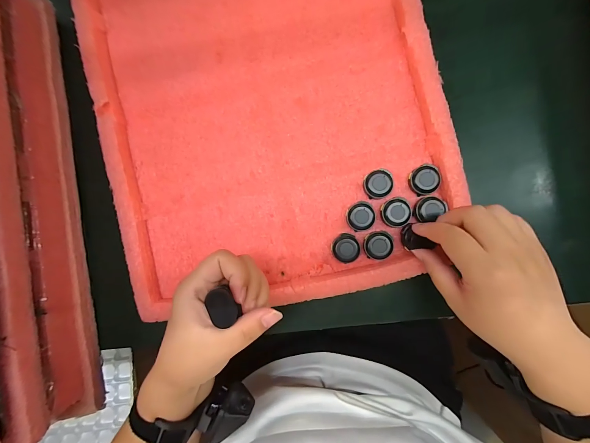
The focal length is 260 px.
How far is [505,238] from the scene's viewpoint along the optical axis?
0.203 metres

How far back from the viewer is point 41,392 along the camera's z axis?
248mm

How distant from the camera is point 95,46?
0.294 meters

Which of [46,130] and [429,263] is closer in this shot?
[429,263]

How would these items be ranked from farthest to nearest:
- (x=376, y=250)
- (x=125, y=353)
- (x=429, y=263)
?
(x=125, y=353) > (x=376, y=250) > (x=429, y=263)

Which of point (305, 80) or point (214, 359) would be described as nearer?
point (214, 359)

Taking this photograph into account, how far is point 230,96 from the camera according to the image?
29.8cm

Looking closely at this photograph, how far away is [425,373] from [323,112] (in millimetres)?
364

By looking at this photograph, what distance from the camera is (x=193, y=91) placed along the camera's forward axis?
0.303 m

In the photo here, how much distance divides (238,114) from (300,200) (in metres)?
0.120

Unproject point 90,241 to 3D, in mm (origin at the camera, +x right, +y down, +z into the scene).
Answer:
(-256, 24, 331)

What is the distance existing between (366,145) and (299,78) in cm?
10.5

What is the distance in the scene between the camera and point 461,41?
0.295 meters

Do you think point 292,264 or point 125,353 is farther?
point 125,353

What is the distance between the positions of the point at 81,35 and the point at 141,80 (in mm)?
77

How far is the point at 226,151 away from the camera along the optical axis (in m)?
0.297

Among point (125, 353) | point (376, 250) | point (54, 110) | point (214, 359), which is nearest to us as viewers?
point (214, 359)

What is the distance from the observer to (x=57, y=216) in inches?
11.60

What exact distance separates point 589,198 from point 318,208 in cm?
29.1

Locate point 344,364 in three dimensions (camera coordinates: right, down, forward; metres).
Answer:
(0.062, 0.179, 0.332)

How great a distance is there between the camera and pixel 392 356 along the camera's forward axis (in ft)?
1.245

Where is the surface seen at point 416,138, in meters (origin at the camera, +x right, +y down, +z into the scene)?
(0.129, -0.088, 0.281)

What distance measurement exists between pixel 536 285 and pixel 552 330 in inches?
1.38
